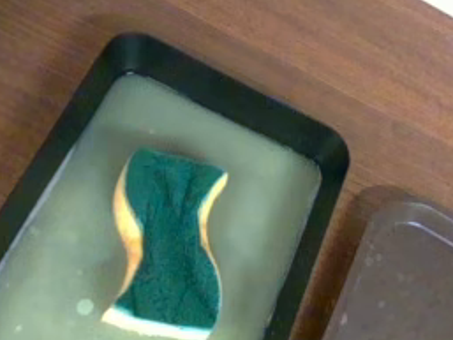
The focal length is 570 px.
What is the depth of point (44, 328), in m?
0.348
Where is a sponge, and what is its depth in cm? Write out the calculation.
Location: (170, 187)
Edge pixels: (159, 336), (175, 155)
Size in pixels = sqrt((175 - 159)^2 + (336 - 155)^2) = 182 px
True size: about 11.7 cm
Distance from the camera = focal length * true size / size in pixels = 570 * 11.7 / 182 = 36.6 cm
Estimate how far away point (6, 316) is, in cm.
34.3
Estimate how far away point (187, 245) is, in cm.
36.3
